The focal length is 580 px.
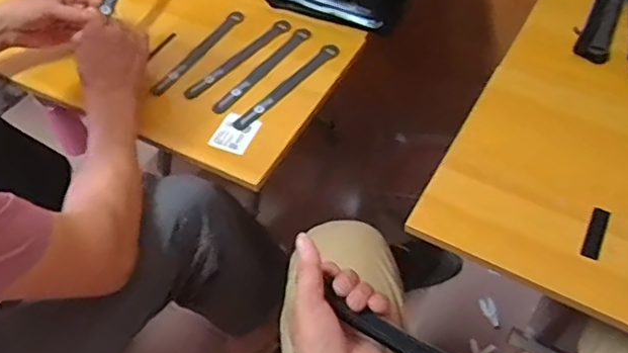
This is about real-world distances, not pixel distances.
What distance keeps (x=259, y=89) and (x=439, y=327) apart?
2.078ft

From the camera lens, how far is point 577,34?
84.6 cm

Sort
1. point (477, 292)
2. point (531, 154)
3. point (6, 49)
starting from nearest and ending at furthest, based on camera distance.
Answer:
1. point (531, 154)
2. point (6, 49)
3. point (477, 292)

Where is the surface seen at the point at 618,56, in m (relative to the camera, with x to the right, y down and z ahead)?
(0.432, -0.171, 0.811)

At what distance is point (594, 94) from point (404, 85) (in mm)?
579

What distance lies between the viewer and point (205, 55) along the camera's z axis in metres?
0.879

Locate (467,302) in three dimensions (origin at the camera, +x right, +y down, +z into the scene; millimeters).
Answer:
(301, 247, 1133)

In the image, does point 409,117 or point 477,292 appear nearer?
point 477,292

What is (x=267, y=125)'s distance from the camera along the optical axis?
0.764 meters

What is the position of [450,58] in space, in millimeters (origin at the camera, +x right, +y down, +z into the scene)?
(294, -254, 1239)

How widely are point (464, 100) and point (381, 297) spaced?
91.6 cm

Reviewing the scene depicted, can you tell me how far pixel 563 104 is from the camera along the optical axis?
2.546 ft

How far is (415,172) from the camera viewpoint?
1.490 m

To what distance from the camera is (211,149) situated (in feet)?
2.454

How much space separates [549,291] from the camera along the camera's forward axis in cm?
61.1

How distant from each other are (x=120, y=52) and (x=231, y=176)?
0.221 metres

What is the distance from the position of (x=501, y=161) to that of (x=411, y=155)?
0.734 meters

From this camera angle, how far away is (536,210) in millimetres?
663

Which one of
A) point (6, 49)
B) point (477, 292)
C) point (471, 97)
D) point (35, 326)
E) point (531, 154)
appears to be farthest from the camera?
point (471, 97)

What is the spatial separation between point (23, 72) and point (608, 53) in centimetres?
82.7

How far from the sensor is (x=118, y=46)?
2.492 feet

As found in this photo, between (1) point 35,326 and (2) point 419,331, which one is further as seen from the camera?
(2) point 419,331
